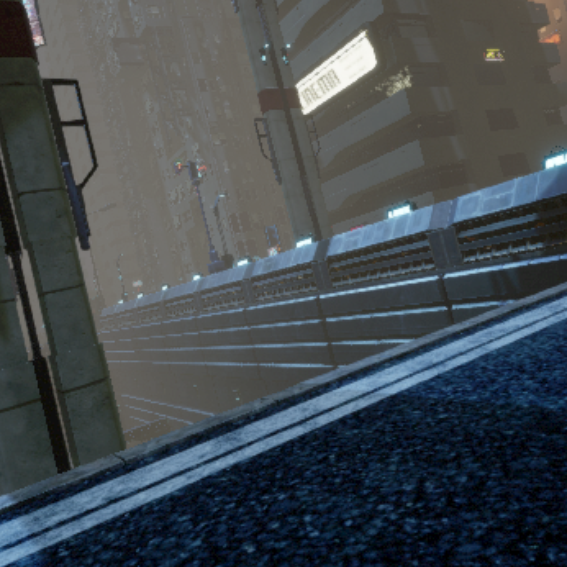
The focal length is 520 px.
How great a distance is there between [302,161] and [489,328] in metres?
21.8

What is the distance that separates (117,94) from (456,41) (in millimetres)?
48396

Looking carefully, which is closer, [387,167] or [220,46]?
[387,167]

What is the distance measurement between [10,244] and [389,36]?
94.4ft

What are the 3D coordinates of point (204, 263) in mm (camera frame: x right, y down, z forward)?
(-9931, -2580, 63385)

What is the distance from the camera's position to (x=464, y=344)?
474 centimetres

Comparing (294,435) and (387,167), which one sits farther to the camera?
(387,167)

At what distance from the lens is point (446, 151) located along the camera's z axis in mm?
31117

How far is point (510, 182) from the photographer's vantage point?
15.0m

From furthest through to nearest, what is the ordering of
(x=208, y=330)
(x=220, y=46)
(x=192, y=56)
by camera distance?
(x=220, y=46) > (x=192, y=56) > (x=208, y=330)

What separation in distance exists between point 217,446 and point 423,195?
29.0 meters

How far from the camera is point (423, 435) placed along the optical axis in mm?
2781

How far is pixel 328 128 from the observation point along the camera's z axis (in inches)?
1469

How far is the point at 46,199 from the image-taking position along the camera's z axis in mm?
9080

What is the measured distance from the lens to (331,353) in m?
21.3

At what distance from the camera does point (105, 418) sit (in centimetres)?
923

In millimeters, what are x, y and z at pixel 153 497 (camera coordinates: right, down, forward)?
(-685, 1105, 2707)

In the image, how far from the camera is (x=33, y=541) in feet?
8.07

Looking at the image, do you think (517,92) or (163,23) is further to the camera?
(163,23)

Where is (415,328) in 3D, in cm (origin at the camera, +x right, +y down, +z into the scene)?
(415, 142, 1747)

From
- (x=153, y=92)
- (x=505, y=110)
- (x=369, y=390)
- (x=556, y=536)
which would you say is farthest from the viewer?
(x=153, y=92)

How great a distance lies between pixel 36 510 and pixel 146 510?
90cm

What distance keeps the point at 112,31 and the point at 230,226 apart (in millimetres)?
29705
